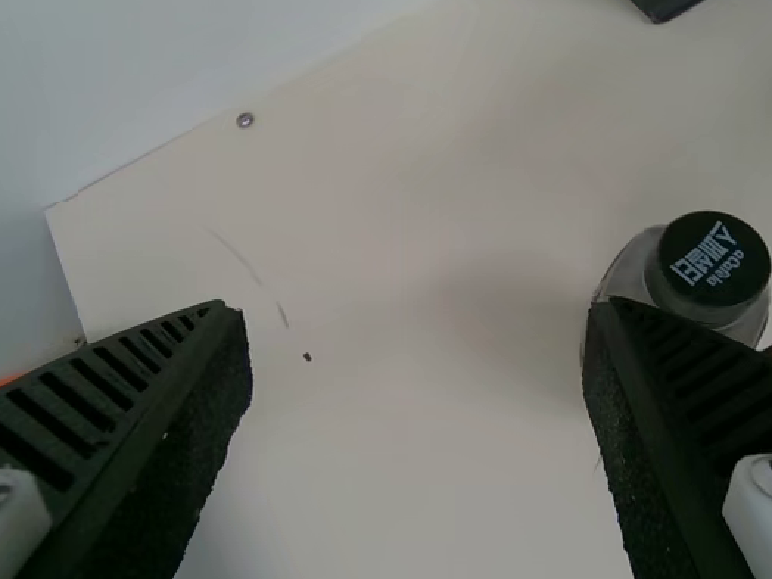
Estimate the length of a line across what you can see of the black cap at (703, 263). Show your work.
Physical span ≈ 3.8 cm
Edge pixels: (658, 243), (763, 291)
Apparent span = √((763 - 658)² + (291 - 243)²) = 115 px
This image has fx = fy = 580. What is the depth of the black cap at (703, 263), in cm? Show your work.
Distance = focal length · physical span / apparent span = 580 · 3.8 / 115 = 19.2 cm
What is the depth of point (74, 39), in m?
0.36
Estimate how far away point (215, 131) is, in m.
0.46
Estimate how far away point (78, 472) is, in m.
0.07
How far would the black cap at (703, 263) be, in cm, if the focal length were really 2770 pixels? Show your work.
Distance = focal length · physical span / apparent span = 2770 · 3.8 / 115 = 91.5 cm
